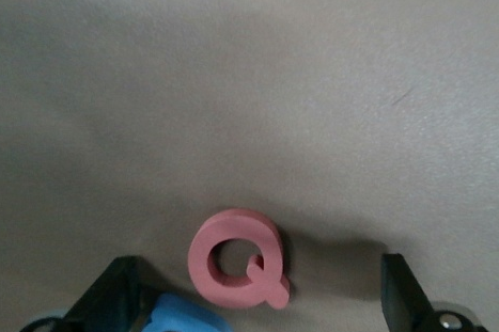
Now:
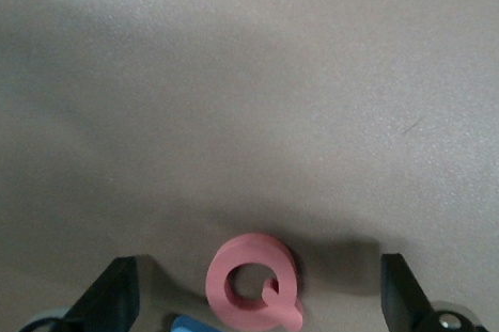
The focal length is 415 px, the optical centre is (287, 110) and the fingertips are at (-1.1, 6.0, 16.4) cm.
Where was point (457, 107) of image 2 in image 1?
[450, 76]
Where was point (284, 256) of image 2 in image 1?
[270, 232]
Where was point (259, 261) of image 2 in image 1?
[243, 236]
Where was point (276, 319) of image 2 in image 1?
[260, 295]
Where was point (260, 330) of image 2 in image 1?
[245, 307]
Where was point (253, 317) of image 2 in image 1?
[238, 294]
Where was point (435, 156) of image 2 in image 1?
[426, 128]
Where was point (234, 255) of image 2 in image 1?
[218, 230]
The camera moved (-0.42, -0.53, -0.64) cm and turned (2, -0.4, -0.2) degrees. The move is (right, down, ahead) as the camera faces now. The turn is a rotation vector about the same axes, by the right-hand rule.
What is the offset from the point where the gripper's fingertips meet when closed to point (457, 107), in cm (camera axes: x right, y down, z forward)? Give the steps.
In image 1: (450, 76)
Lens distortion: small
Without the rotation = (450, 76) rotated by (-2, 0.4, 0.2) degrees = (453, 91)
Shift in y = 91 - 107 = -16 px
Pixels from centre = 91 - 110 = -19 px
Depth = (focal length * move down - pixels from centre * move ahead) / shift = (415 * (-0.53) - (-19) * (-0.64)) / (-16) = (-219.95 - 12.16) / (-16) = -232.11 / (-16) = 14.5 cm
Right of the camera = (x - centre x) * depth / focal length = (457 - 287) * 14.5 / 415 = 5.9 cm
Down from the camera = (y - centre y) * depth / focal length = (107 - 110) * 14.5 / 415 = -0.1 cm
From the fingertips = (right, down, depth) - fingertips = (5.9, -0.1, 14.5) - (-1.1, 6.0, 16.4) = (7.0, -6.1, -1.9) cm
Is that point where the fingertips would close? no
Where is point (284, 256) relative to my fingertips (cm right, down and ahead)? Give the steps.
In image 1: (270, 232)
Lens distortion: small
Without the rotation = (270, 232) rotated by (-2, 0.4, 0.2) degrees = (272, 248)
Shift in x = 272 - 284 = -12 px
Pixels from centre = 272 - 287 = -15 px
Depth = (focal length * move right - pixels from centre * move ahead) / shift = (415 * (-0.42) - (-15) * (-0.64)) / (-12) = (-174.3 - 9.6) / (-12) = -183.9 / (-12) = 15.3 cm
Right of the camera = (x - centre x) * depth / focal length = (284 - 287) * 15.3 / 415 = -0.1 cm
Down from the camera = (y - centre y) * depth / focal length = (256 - 110) * 15.3 / 415 = 5.4 cm
From the fingertips = (right, down, depth) - fingertips = (-0.1, 5.4, 15.3) - (-1.1, 6.0, 16.4) = (1.0, -0.6, -1.1) cm
Is that point where the fingertips would close? yes
